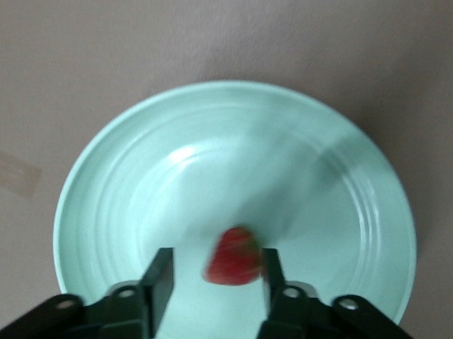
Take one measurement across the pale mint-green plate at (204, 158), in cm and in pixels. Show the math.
Real size ≈ 18.6 cm
Edge pixels: (58, 210), (408, 210)
Size in the image = 408 - 58 = 350 px
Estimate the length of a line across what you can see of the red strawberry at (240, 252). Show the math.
Real size ≈ 3.1 cm
Edge pixels: (227, 284), (250, 232)
Size in the image = √((250 - 227)² + (284 - 232)²) = 57 px
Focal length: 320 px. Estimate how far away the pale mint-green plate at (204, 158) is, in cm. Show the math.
Depth = focal length × real size / size in the image = 320 × 18.6 / 350 = 17.0 cm
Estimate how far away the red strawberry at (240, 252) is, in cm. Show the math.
Depth = focal length × real size / size in the image = 320 × 3.1 / 57 = 17.4 cm
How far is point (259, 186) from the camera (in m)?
0.18
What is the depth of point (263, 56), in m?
0.18
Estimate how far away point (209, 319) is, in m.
0.20
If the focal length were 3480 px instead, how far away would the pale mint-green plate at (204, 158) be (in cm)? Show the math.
Depth = focal length × real size / size in the image = 3480 × 18.6 / 350 = 184.9 cm
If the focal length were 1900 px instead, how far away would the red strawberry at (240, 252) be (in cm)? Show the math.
Depth = focal length × real size / size in the image = 1900 × 3.1 / 57 = 103.3 cm
